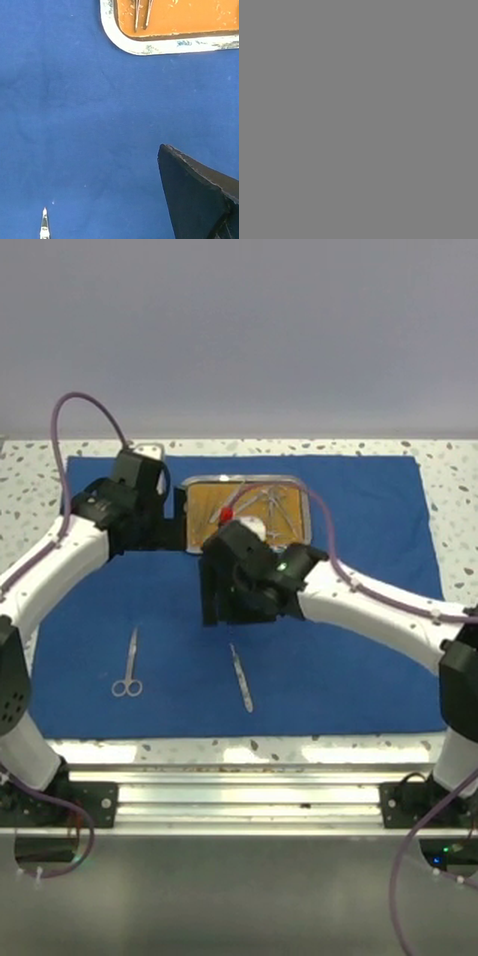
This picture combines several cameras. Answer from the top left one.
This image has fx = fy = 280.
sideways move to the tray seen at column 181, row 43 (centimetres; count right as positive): 9
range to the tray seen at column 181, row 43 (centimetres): 26
